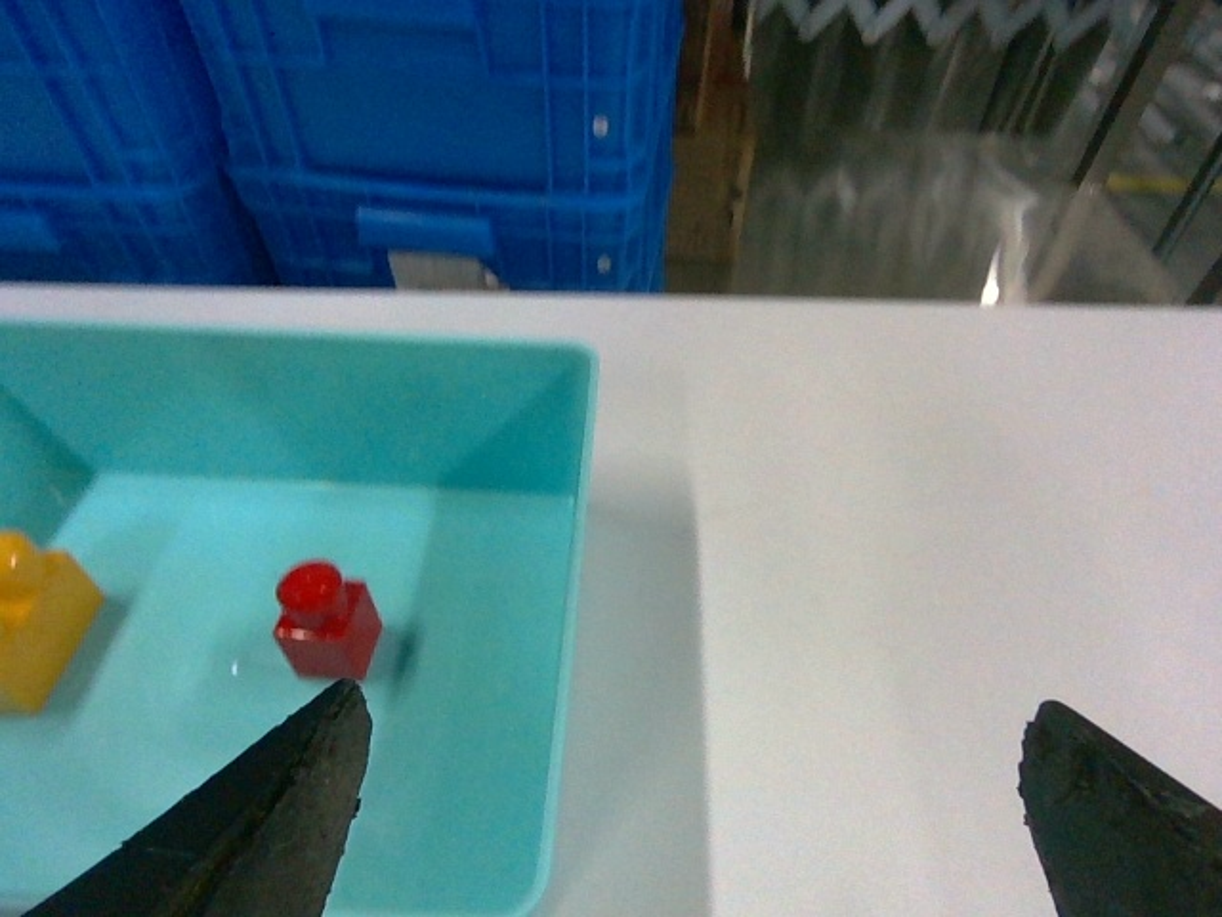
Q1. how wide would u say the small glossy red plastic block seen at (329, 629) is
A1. 0.044 m

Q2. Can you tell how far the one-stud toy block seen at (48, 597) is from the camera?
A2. 0.328 m

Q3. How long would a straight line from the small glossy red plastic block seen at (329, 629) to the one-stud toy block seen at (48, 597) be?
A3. 0.127 m

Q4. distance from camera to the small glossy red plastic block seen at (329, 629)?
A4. 0.315 m

